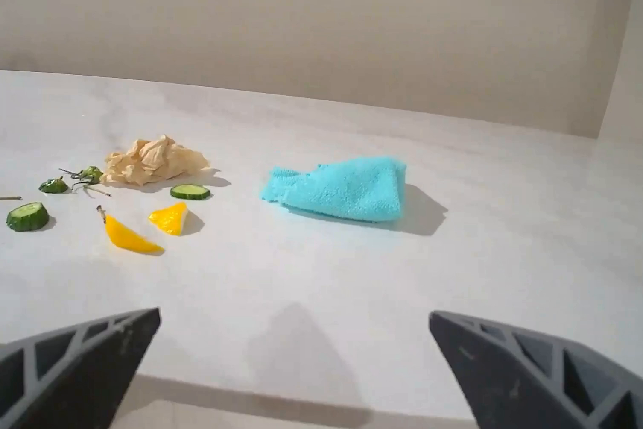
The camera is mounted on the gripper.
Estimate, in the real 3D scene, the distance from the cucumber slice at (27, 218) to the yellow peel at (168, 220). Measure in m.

roughly 0.086 metres

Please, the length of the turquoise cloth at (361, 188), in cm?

roughly 10.9 centimetres

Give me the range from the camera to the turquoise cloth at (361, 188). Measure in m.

roughly 0.309 metres

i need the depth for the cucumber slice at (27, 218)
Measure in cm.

roughly 24.2 centimetres

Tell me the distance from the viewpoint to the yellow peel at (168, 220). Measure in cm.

roughly 26.2 centimetres

